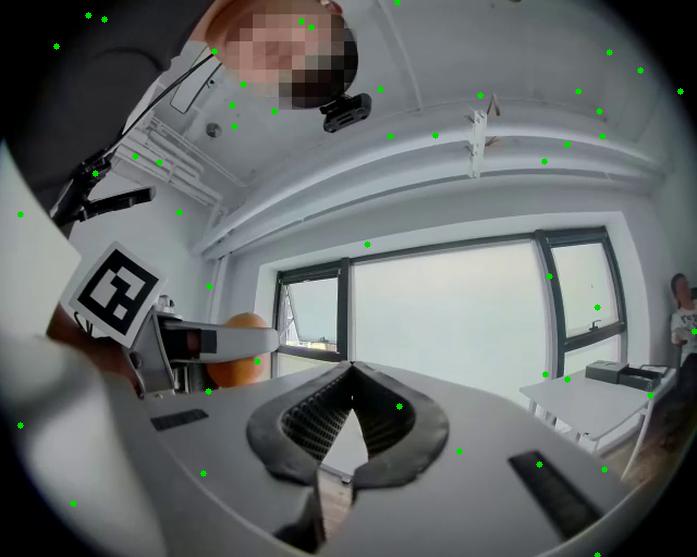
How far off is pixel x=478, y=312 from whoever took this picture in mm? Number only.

1012

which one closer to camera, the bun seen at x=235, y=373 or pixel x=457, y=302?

bun seen at x=235, y=373

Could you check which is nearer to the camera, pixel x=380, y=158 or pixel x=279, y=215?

pixel x=380, y=158

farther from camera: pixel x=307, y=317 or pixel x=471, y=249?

pixel x=307, y=317

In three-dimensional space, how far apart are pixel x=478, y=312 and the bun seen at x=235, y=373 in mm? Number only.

1362

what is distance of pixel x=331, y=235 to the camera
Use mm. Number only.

1283

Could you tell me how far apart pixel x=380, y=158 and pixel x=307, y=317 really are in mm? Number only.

1619

